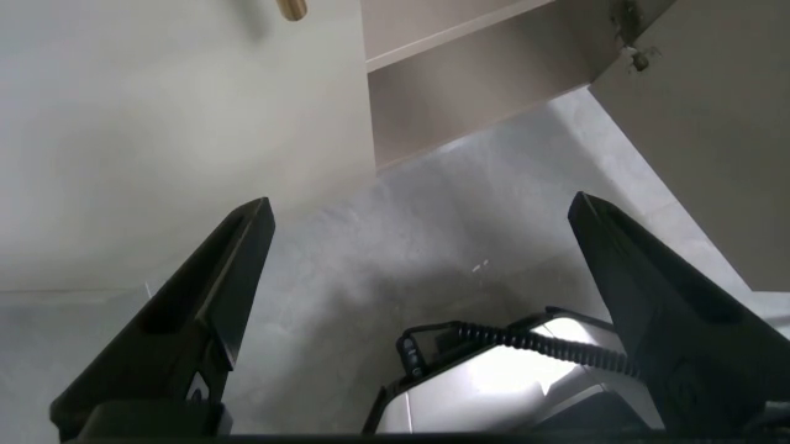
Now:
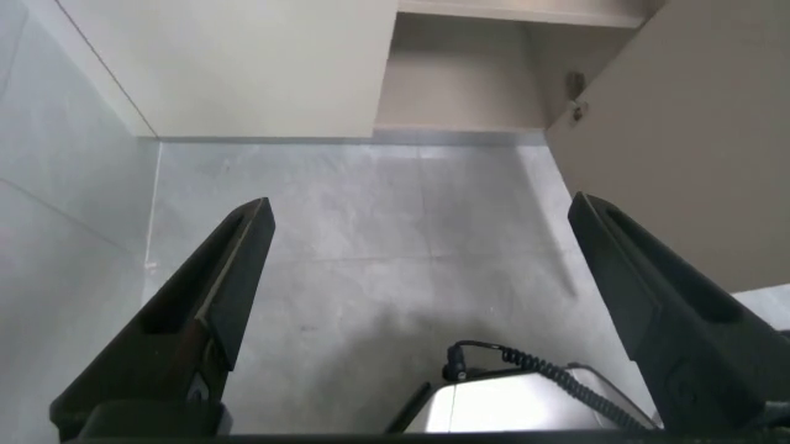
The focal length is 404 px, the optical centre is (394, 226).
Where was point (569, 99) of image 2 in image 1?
[623, 42]
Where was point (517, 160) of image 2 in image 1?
[554, 116]
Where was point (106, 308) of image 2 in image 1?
out of view
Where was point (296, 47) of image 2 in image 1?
[236, 174]
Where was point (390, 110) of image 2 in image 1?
[385, 141]
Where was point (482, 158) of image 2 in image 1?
[510, 134]
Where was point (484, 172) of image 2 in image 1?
[519, 151]
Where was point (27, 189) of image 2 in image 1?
out of view
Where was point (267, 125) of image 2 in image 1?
hidden
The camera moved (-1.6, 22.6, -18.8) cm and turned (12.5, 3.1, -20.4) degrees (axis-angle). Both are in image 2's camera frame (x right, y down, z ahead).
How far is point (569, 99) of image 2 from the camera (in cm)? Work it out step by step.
Match in image 1: (623, 42)
Lens distortion: small
With the camera's turn undone = (623, 42) rotated by (-12.5, -3.1, 20.4) degrees = (616, 220)
Shift in y = 220 - 99 = 121 px
Pixels from centre = 220 - 226 = -6 px
Depth = (focal length · move down - pixels from centre · move ahead) / shift = (404 · 22.6 - (-6) · (-18.8)) / 121 = (9130.4 - 112.8) / 121 = 9017.6 / 121 = 74.5 cm
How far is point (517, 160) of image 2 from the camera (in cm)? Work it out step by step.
Match in image 1: (554, 116)
Lens distortion: small
With the camera's turn undone = (554, 116) rotated by (-12.5, -3.1, 20.4) degrees = (539, 262)
Shift in y = 262 - 160 = 102 px
Pixels from centre = 262 - 226 = 36 px
Depth = (focal length · move down - pixels from centre · move ahead) / shift = (404 · 22.6 - 36 · (-18.8)) / 102 = (9130.4 - (-676.8)) / 102 = 9807.2 / 102 = 96.1 cm
